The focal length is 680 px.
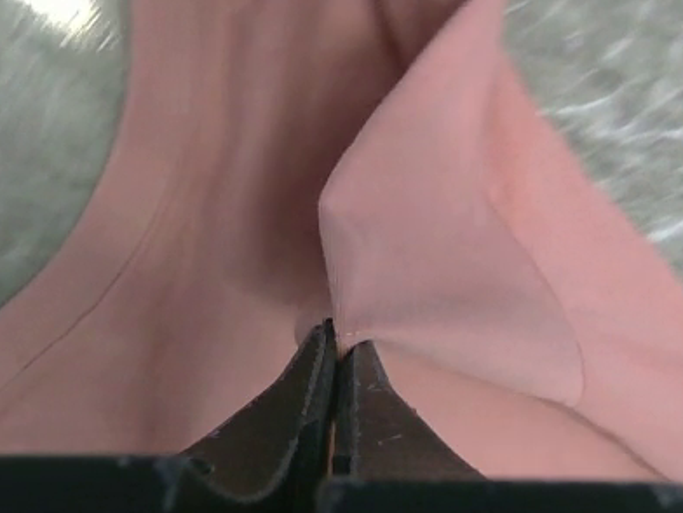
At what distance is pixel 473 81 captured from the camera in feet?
0.91

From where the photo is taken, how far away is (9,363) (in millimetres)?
230

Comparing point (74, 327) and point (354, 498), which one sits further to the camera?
point (74, 327)

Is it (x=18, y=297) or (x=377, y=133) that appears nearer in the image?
(x=18, y=297)

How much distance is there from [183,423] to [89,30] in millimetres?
144

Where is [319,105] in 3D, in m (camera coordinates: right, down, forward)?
(-0.008, -0.056, 0.256)

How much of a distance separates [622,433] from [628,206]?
132mm

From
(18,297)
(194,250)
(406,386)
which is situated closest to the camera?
(18,297)

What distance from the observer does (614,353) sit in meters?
0.36

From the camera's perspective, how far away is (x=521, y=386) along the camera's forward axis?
13.57 inches

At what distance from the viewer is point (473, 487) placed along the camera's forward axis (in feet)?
0.11

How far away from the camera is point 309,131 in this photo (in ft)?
0.84

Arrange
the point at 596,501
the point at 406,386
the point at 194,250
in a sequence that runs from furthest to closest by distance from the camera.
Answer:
1. the point at 406,386
2. the point at 194,250
3. the point at 596,501

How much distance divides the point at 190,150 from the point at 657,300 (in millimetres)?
270

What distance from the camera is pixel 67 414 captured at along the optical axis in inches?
9.54

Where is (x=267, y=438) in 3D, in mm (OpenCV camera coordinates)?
(-9, 23, 86)

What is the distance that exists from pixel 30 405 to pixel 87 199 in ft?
0.24

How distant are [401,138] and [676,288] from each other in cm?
21.3

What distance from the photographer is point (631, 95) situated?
0.33 m

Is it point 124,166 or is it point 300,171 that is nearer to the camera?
point 124,166

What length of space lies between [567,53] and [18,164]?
0.767 feet

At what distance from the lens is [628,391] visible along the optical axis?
0.37 meters

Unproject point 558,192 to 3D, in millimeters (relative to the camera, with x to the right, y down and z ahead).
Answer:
(106, -31, 327)
